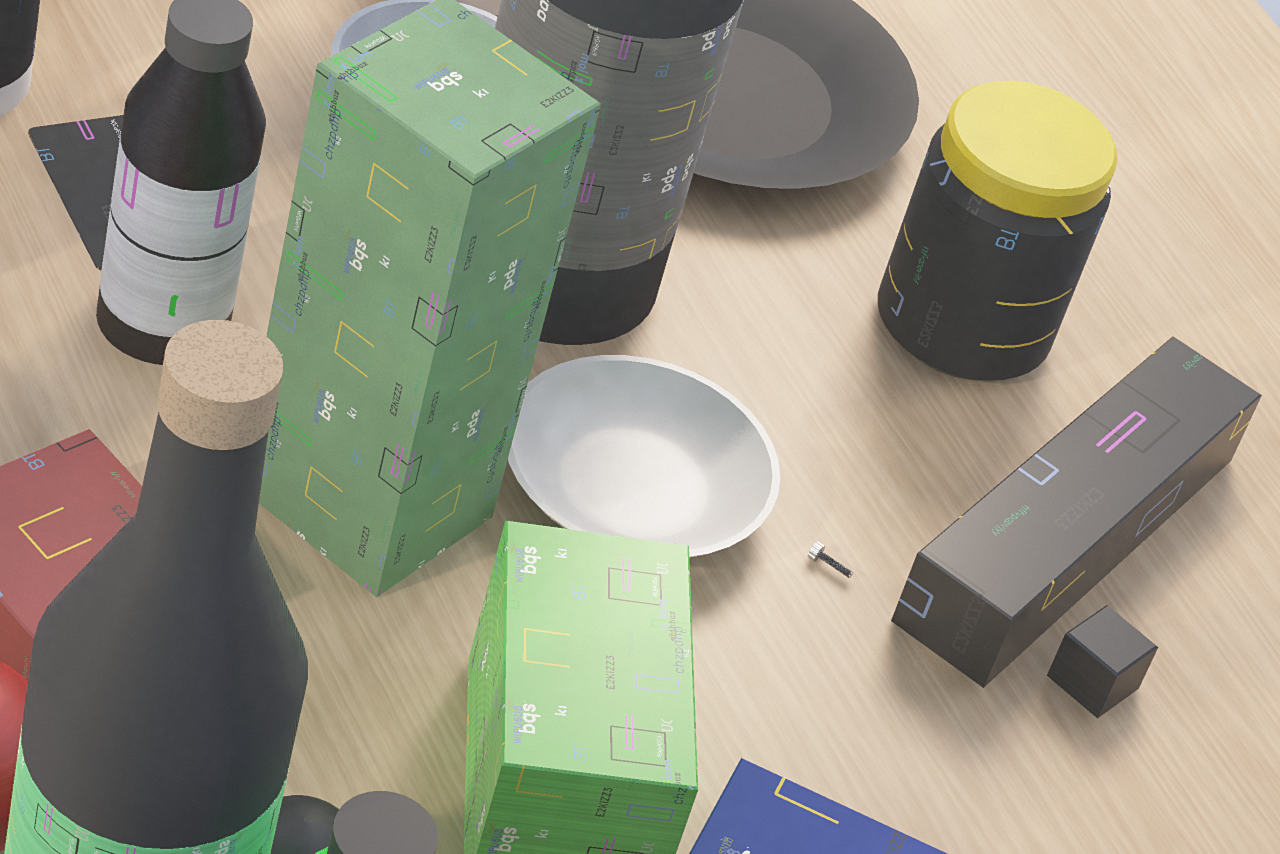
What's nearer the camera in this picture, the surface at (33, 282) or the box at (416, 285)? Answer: The box at (416, 285)
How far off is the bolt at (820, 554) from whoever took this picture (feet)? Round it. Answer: Approximately 4ft
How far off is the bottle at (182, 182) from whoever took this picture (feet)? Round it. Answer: Approximately 4ft
